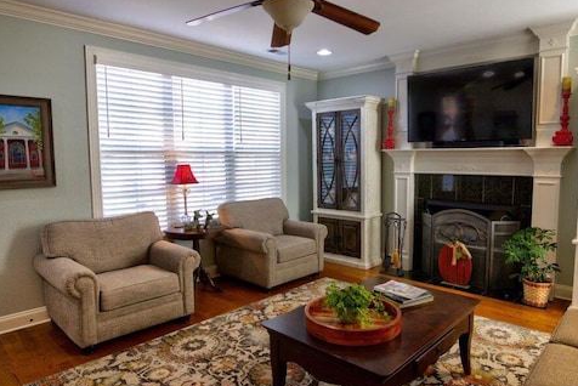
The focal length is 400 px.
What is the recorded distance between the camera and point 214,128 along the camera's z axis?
4672 mm

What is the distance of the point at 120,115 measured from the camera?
3.91 metres

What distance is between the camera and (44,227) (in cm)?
335

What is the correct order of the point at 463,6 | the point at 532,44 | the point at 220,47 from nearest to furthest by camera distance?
the point at 463,6 → the point at 532,44 → the point at 220,47

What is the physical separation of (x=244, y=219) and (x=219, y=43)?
192cm

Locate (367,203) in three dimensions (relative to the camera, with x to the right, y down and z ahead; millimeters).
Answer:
(975, 128, 4920)

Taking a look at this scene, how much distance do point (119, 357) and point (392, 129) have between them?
12.2 feet

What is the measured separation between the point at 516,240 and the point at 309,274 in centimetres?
218

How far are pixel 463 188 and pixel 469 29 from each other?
1671 millimetres

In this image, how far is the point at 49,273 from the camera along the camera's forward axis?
3.08 meters

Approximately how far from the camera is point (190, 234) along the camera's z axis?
391 centimetres

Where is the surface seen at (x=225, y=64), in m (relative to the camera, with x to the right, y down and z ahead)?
(-0.73, -1.48, 4.70)

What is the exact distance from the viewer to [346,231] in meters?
5.10

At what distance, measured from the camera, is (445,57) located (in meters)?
4.40

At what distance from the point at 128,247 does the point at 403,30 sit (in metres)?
3.23

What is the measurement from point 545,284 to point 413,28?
2665mm

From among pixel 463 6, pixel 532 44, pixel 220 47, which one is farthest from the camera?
pixel 220 47

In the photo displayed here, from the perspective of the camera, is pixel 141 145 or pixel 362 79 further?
pixel 362 79

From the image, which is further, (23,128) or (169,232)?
(169,232)

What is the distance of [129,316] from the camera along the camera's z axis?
10.1 ft

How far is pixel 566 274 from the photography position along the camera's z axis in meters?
3.80

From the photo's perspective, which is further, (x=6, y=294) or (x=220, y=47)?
(x=220, y=47)

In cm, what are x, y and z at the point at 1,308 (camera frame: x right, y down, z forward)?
(-230, 93, 332)
